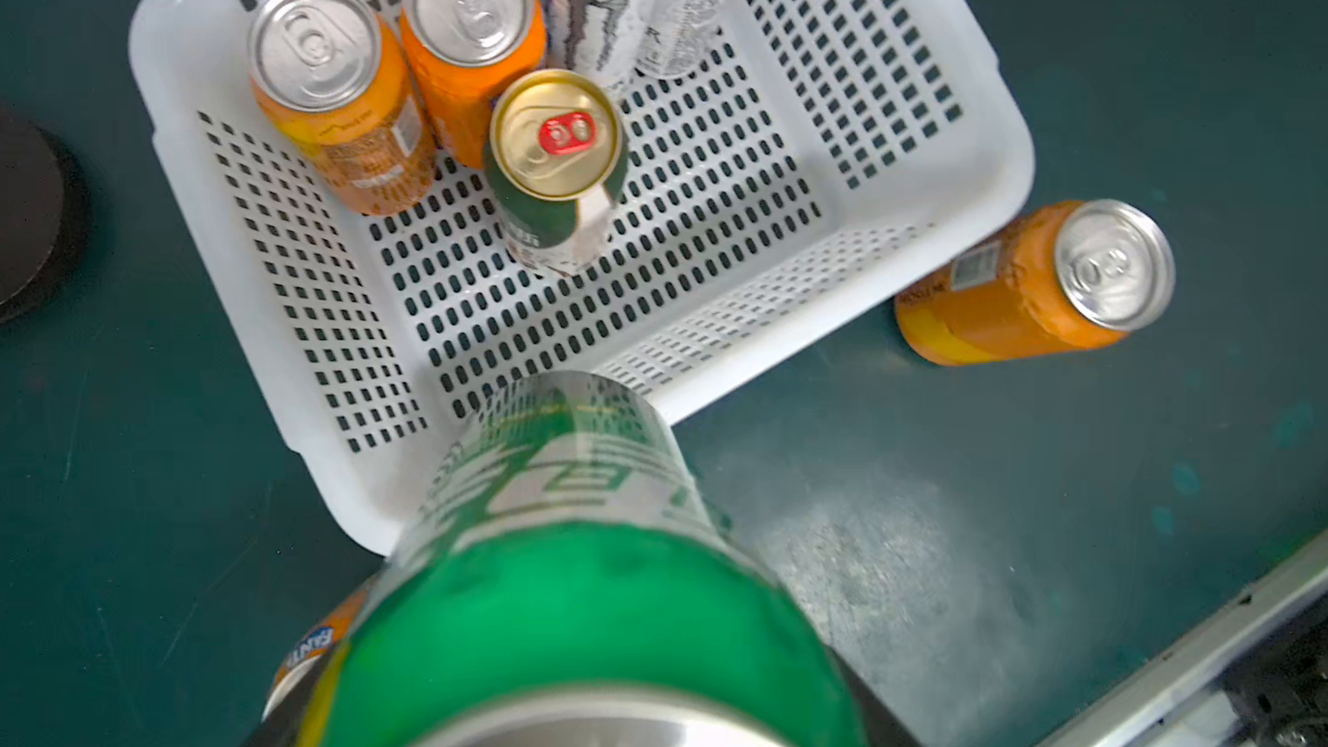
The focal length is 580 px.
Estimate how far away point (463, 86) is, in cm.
24.8
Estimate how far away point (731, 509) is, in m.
0.345
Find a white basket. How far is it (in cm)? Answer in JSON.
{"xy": [835, 157], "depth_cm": 34.8}
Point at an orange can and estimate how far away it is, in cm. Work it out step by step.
Position in the image: (1066, 280)
Edges: (1025, 216), (1042, 355)
Apparent size = sqrt((1042 - 1025)^2 + (355 - 216)^2) = 140 px
True size ≈ 6.1 cm
Distance = focal length * true size / apparent size = 580 * 6.1 / 140 = 25.3 cm
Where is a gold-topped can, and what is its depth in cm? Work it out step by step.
Position in the image: (558, 157)
Edges: (485, 162), (624, 181)
Apparent size = sqrt((624 - 485)^2 + (181 - 162)^2) = 140 px
True size ≈ 5.8 cm
Distance = focal length * true size / apparent size = 580 * 5.8 / 140 = 24.0 cm
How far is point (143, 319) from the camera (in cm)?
33.6
